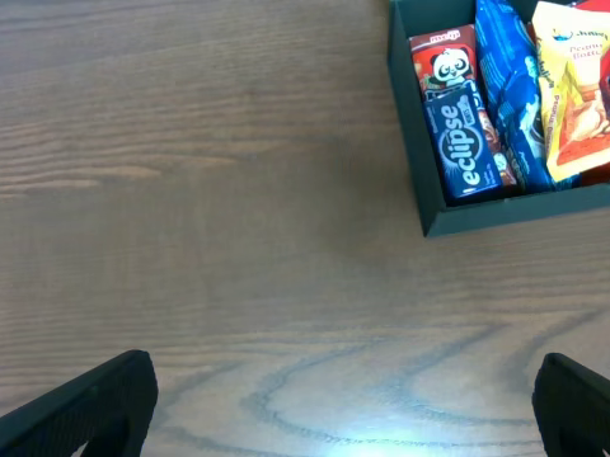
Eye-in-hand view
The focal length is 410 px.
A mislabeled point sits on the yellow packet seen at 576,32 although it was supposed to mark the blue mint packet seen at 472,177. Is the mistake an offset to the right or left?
right

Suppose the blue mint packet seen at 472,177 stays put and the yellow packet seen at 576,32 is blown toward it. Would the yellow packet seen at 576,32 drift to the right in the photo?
no

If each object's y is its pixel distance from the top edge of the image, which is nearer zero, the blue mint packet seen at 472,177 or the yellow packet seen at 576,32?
the yellow packet

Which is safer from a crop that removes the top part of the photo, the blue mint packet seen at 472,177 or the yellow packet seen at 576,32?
the blue mint packet

